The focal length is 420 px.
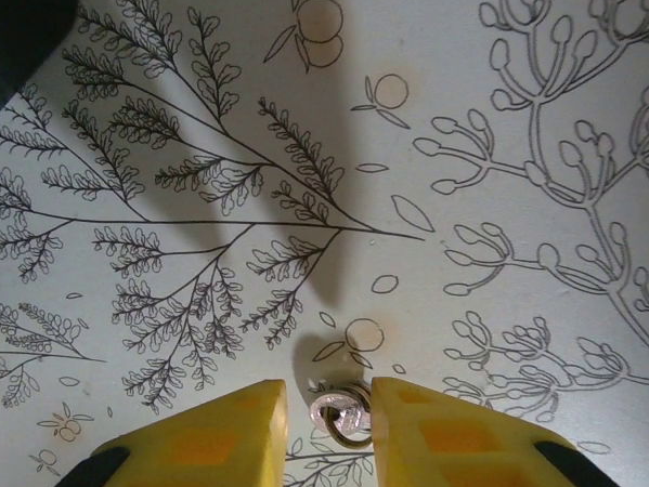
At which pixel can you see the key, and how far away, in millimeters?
[340,418], 106 millimeters

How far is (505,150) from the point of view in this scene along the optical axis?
0.279 feet

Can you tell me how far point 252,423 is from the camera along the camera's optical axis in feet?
0.231

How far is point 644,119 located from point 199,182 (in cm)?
9.2

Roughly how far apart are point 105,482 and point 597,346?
96mm

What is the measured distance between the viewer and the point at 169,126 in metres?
0.096

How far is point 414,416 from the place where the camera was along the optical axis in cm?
7.2

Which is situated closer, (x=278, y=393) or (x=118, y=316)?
(x=278, y=393)

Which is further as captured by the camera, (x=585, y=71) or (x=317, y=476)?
(x=317, y=476)

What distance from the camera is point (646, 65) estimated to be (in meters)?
0.077

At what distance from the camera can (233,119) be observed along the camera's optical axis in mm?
93

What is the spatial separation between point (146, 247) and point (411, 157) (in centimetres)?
6.7

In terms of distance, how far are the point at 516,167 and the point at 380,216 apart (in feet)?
0.096

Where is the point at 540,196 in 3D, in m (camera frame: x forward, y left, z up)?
(0.086, -0.044, 0.010)

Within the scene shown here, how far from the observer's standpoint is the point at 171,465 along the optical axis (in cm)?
6.1

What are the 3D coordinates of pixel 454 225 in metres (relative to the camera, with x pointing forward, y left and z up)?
(0.091, -0.028, 0.004)

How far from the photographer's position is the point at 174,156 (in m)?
0.098
